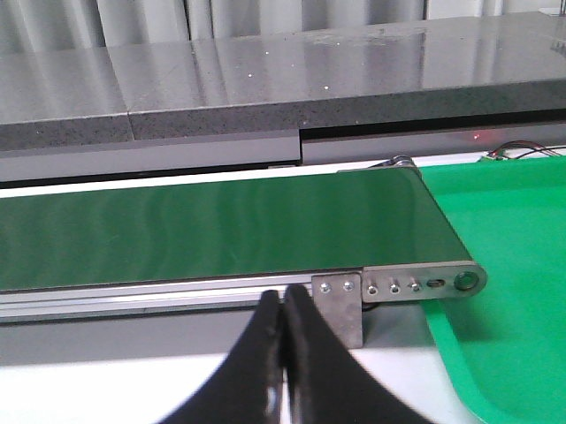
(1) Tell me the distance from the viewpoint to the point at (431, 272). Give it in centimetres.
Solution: Looks like 28.8 centimetres.
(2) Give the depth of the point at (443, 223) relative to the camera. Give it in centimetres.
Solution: I'd say 33.1 centimetres.
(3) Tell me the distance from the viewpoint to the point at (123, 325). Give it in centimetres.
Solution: It's roughly 36.4 centimetres from the lens.
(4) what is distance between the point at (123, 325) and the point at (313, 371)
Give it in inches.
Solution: It's about 12.9 inches.
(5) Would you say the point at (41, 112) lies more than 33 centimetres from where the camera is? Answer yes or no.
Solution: Yes
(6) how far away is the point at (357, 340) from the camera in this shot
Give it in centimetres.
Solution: I'd estimate 31.9 centimetres.
